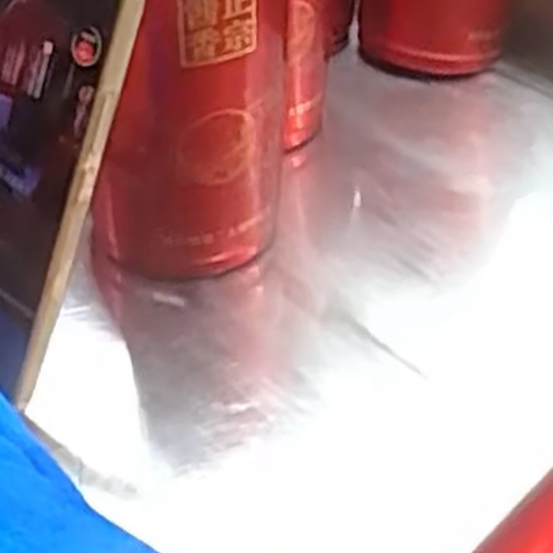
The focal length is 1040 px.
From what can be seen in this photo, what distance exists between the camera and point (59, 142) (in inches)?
12.69

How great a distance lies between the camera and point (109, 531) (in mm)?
290

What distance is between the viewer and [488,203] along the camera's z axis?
1.462 feet

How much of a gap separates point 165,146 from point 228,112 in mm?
25

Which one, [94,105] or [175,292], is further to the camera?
[175,292]

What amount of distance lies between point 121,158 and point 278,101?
6.0 cm

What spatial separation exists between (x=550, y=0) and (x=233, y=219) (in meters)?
0.235

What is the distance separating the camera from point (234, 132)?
1.205ft

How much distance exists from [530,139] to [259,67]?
0.166 m

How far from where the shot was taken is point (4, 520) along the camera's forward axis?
10.82 inches

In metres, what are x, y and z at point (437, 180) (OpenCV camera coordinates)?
(0.067, -0.041, 0.449)

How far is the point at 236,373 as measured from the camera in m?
0.369

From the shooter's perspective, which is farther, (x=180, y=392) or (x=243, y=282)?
(x=243, y=282)

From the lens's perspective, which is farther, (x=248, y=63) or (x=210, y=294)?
(x=210, y=294)

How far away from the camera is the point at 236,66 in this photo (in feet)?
1.147

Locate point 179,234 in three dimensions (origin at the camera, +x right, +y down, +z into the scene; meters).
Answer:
(-0.036, -0.015, 0.390)

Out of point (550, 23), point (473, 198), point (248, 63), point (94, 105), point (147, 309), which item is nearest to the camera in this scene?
point (94, 105)

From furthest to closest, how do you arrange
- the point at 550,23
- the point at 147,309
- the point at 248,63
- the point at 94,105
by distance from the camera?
the point at 550,23, the point at 147,309, the point at 248,63, the point at 94,105

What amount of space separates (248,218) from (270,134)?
0.035m

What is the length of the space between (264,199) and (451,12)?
0.164m

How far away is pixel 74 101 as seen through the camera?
31.5 centimetres

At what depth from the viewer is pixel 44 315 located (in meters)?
0.337

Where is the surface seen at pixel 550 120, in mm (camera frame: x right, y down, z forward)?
(125, -72, 490)
